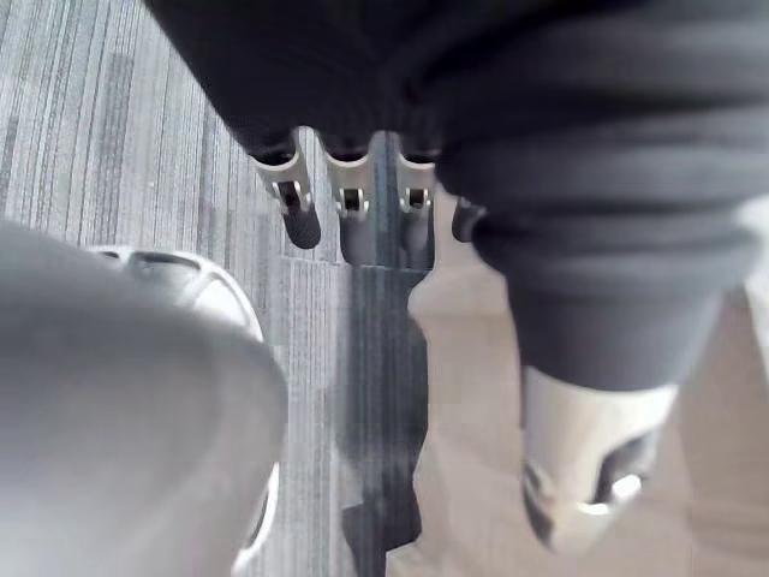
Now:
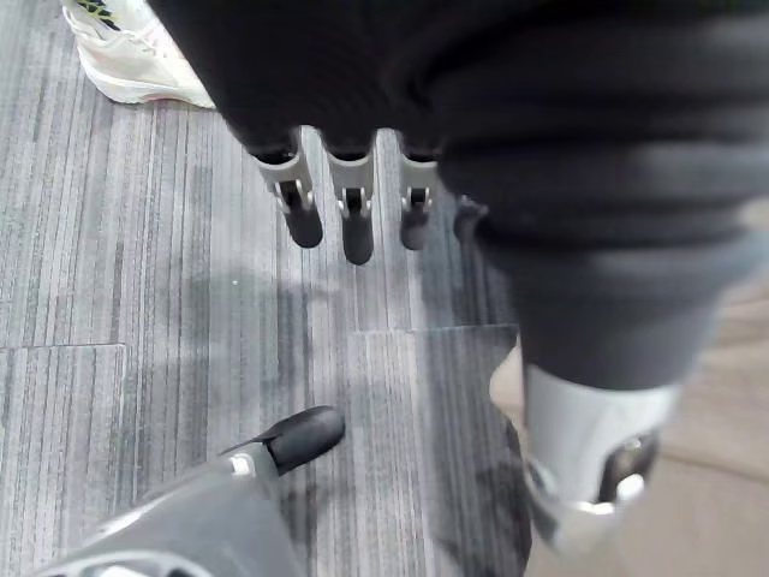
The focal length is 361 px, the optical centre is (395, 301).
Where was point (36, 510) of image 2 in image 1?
out of view
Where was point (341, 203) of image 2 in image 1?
on the gripper
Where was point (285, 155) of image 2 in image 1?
on the gripper
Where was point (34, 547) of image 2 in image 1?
out of view
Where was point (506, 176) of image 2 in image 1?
on the gripper
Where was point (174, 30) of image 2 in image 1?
on the gripper
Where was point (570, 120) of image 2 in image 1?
on the gripper
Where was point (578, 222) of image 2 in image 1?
on the gripper
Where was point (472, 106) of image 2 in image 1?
on the gripper
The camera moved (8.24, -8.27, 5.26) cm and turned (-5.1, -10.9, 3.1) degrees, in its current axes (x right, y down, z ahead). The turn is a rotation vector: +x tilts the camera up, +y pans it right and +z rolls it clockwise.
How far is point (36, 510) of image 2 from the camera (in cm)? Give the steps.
In image 1: out of view, so can't triangulate
Depth ≈ 51.5 cm
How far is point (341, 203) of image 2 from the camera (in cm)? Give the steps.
In image 1: it moves with the camera, so can't triangulate
Depth ≈ 16.7 cm
